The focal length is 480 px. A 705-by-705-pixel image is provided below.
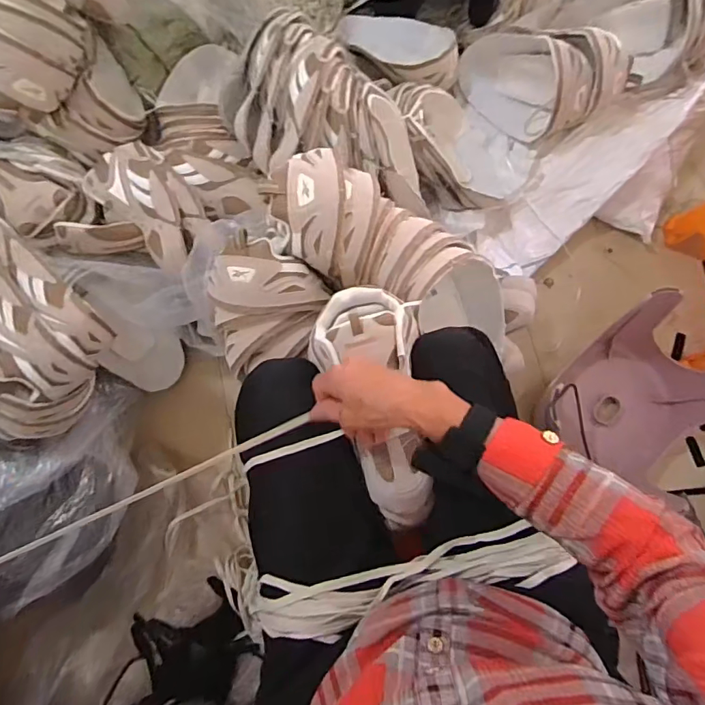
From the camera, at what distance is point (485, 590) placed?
43.2cm

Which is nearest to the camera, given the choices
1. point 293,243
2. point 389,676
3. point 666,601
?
point 666,601

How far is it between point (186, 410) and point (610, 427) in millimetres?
801

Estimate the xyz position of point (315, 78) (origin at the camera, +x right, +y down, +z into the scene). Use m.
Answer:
(-0.057, -0.418, 0.726)

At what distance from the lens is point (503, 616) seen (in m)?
0.412

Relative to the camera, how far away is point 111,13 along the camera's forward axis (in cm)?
79.9

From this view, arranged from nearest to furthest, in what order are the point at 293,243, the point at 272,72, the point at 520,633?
the point at 520,633 < the point at 293,243 < the point at 272,72

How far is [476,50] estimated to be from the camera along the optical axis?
954mm

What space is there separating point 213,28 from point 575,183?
78.8 cm

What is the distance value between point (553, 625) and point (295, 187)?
517 millimetres

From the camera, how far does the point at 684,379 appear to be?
90.8 centimetres

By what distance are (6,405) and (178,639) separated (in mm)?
484

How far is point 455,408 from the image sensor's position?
0.399 metres

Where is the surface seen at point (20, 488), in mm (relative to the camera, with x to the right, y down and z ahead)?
(-493, 202, 708)

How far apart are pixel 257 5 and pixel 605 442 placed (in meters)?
1.183

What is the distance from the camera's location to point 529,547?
47.0 cm

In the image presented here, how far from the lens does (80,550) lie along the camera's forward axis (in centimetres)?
72.2

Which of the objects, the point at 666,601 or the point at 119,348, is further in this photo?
the point at 119,348

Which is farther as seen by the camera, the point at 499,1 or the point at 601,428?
the point at 499,1

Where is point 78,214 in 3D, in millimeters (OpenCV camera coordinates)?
(-448, -225, 778)

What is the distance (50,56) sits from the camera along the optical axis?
69.8 cm

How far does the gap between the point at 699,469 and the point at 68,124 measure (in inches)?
50.46

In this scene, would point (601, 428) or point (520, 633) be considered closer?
point (520, 633)
